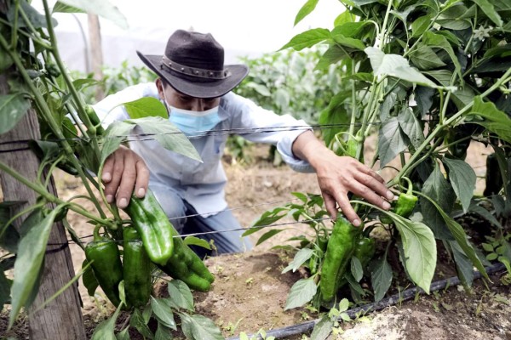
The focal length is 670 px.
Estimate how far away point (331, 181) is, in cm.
146.9
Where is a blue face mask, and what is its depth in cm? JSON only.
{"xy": [193, 120], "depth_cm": 185.2}
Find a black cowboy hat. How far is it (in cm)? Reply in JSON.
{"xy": [195, 65], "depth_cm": 180.9}
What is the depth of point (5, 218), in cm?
126.7
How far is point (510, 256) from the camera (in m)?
1.658
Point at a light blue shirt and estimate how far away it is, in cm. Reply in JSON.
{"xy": [208, 147], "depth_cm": 205.8}
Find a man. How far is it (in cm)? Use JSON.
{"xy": [207, 132], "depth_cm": 176.7}
